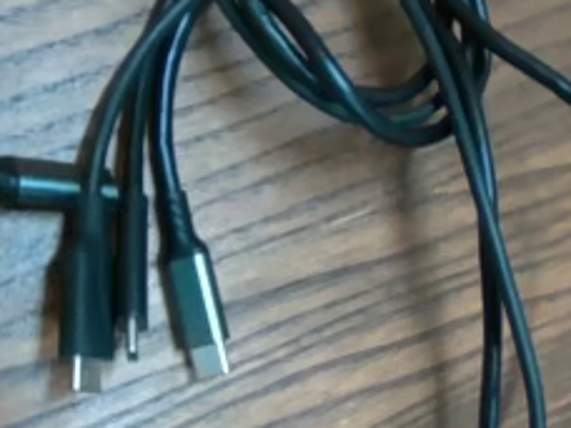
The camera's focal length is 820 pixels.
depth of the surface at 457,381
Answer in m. 0.218
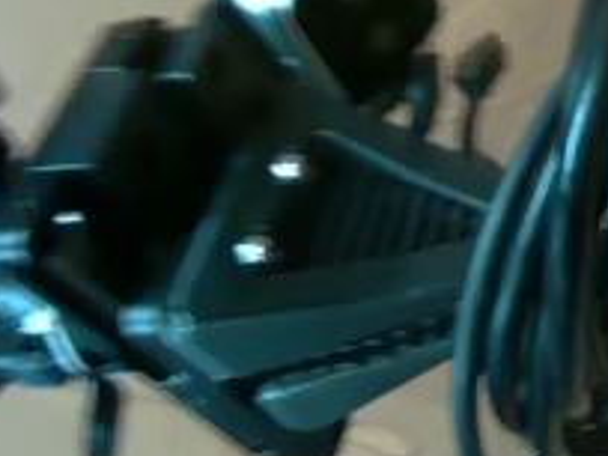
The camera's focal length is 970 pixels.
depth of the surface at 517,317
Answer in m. 0.123
